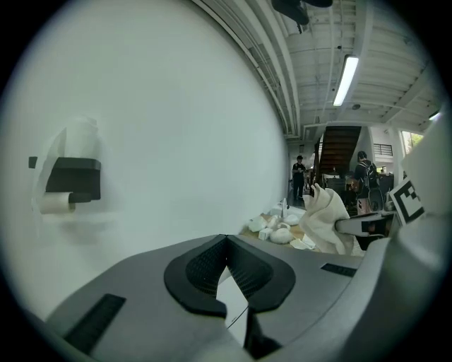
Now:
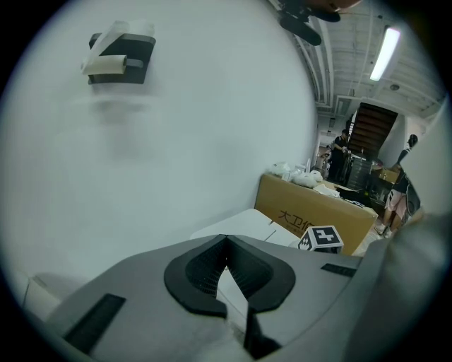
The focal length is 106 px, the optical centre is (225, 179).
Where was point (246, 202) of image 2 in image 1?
hidden
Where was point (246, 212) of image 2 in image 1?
[226, 281]
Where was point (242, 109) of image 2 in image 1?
[210, 188]
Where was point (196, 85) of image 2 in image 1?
[158, 184]
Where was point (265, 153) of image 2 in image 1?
[239, 213]
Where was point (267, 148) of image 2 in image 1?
[240, 208]
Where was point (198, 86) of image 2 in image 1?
[160, 185]
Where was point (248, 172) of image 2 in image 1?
hidden
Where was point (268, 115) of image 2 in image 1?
[239, 177]
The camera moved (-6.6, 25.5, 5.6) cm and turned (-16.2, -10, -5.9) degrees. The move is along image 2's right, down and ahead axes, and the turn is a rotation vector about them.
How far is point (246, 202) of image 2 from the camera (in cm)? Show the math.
In image 1: hidden, so can't triangulate
Estimated depth ≈ 77.7 cm
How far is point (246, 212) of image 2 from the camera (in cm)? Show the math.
In image 1: (226, 281)
Lens distortion: too large to triangulate
Estimated depth ≈ 55.9 cm
